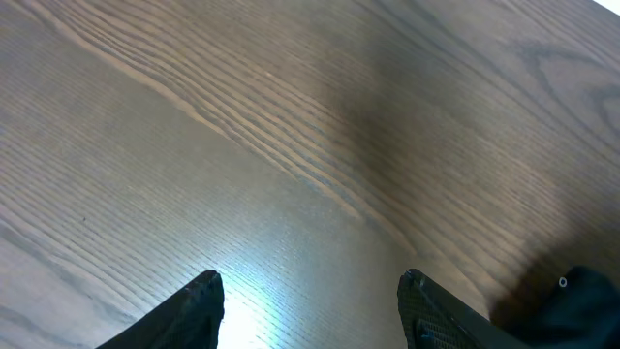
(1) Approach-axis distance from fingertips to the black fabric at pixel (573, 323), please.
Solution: 13 centimeters
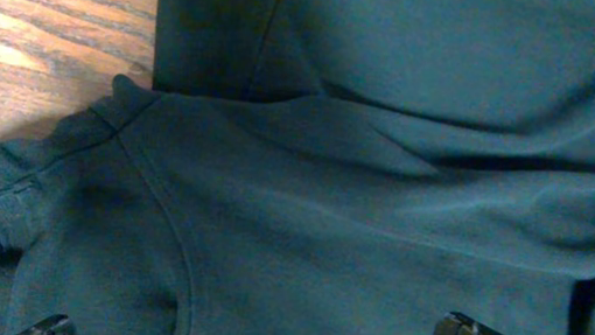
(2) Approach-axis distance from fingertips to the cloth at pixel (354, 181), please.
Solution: 11 centimeters
